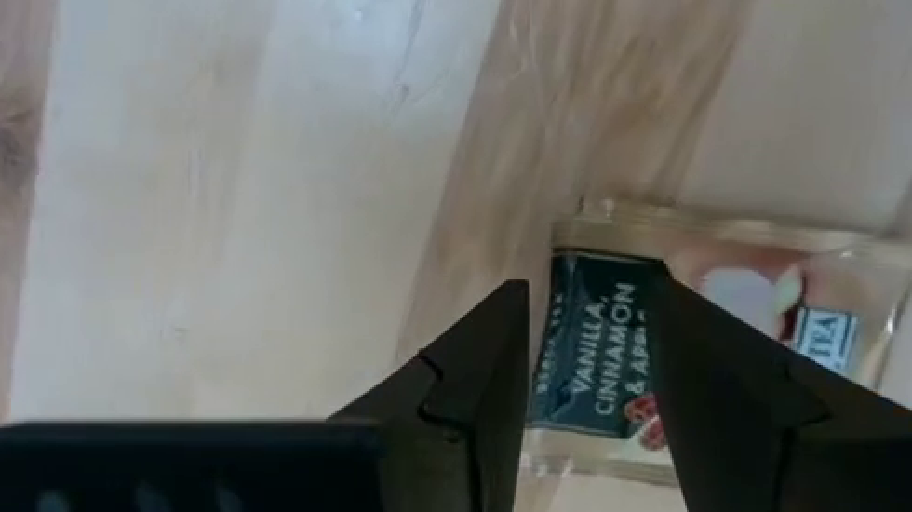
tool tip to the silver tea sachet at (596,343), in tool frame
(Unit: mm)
3 mm to the right; 17 mm down; 14 mm forward
